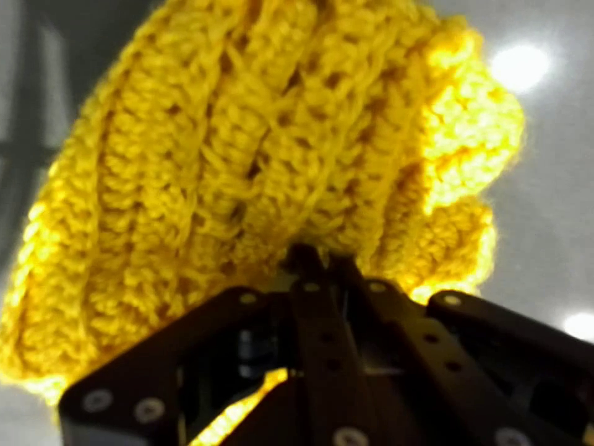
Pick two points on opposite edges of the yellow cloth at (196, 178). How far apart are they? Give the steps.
Actual size ~ 14.8 cm
Endpoints: (28, 224), (507, 93)
Size in pixels = sqrt((507 - 28)**2 + (224 - 93)**2) = 497 px
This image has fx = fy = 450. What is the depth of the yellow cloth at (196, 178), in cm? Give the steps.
Distance from the camera = focal length * actual size / size in pixels = 450 * 14.8 / 497 = 13.4 cm
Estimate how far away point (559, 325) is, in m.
0.198
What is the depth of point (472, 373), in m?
0.087
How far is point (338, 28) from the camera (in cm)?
12.5
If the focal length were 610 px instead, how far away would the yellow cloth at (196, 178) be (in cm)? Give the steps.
Distance from the camera = focal length * actual size / size in pixels = 610 * 14.8 / 497 = 18.2 cm
